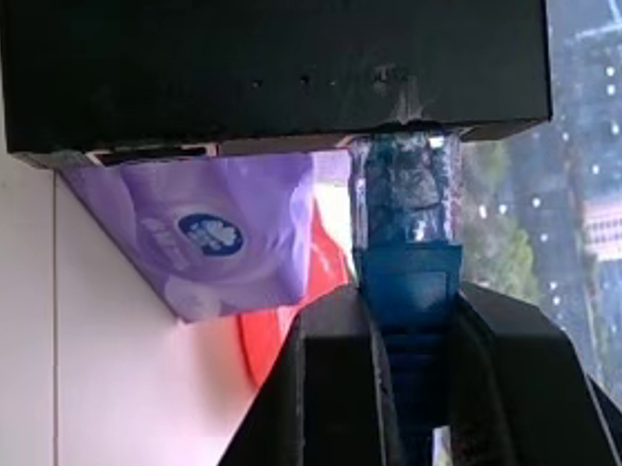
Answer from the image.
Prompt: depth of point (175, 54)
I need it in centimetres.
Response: 8.4 centimetres

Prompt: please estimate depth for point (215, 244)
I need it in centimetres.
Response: 36.8 centimetres

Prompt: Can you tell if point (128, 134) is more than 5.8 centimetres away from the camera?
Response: Yes

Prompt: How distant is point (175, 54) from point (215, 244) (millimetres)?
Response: 286 millimetres

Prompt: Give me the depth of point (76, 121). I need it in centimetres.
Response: 8.3 centimetres

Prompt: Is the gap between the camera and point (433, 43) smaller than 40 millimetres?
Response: No

